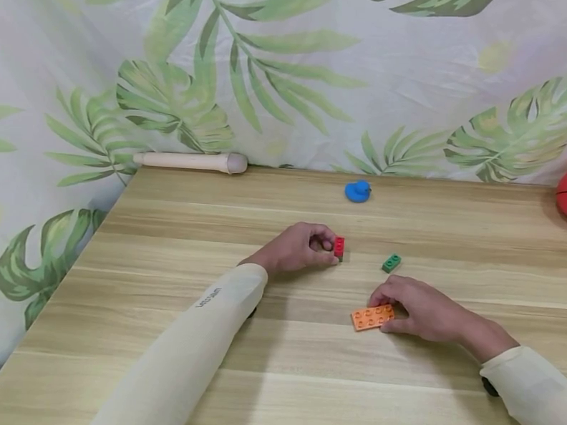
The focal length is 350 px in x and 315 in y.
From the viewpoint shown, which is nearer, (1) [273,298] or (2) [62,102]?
(1) [273,298]

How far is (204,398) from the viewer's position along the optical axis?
47.2 centimetres

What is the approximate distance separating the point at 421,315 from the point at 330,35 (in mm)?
448

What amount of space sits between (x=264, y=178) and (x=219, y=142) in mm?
119

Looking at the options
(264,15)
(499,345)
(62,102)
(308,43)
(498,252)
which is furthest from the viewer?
(62,102)

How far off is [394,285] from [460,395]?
0.591 feet

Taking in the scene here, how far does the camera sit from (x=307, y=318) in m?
0.527

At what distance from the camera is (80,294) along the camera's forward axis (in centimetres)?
60.2

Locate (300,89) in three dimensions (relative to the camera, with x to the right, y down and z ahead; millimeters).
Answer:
(29, -229, 584)

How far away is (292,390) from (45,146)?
0.567 m

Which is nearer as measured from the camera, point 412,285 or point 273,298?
point 412,285

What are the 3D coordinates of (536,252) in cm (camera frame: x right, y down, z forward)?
(44.3, 8.0, 55.6)

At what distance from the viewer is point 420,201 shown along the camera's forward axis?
65.8 cm

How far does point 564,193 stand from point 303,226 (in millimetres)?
488

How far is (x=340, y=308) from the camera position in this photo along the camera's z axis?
52.8 cm

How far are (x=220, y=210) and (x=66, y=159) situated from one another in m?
0.269

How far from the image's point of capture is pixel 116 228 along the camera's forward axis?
0.678 m

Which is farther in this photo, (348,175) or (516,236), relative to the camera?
(348,175)

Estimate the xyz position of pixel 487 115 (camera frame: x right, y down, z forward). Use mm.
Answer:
(338, -182, 536)

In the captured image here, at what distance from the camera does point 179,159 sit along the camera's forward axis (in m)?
0.748

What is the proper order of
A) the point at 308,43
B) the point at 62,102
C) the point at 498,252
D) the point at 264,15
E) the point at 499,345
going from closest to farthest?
the point at 499,345 < the point at 264,15 < the point at 308,43 < the point at 498,252 < the point at 62,102

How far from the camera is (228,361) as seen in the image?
1.635ft

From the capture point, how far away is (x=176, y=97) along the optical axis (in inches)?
23.37
